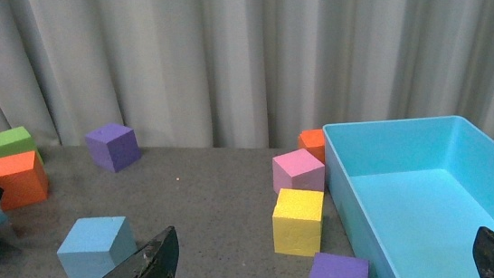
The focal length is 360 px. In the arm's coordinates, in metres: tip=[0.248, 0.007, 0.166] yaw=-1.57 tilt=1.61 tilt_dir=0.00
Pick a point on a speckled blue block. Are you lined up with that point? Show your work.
Speckled blue block: pixel (99, 244)
Spot straight below the gripper: below the image
Gap right in the image ≈ -0.226 m
Gap up in the image ≈ 0.228 m
Image right, in the arm's axes = (cos(yaw), sin(yaw)) = (cos(-1.57), sin(-1.57)) = (0.001, -1.000)
Image up, in the arm's axes = (-sin(yaw), cos(yaw)) = (1.000, 0.001)
Move = gap right · image right + gap up · image up = -0.226 · (0.001, -1.000) + 0.228 · (1.000, 0.001) = (0.228, 0.226) m
New position = tip + move = (0.248, 0.007) + (0.228, 0.226) = (0.476, 0.233) m
Length of the move = √(0.228² + 0.226²) = 0.321 m
Lined up (within 0.02 m)? 0.321 ≥ 0.02, so no
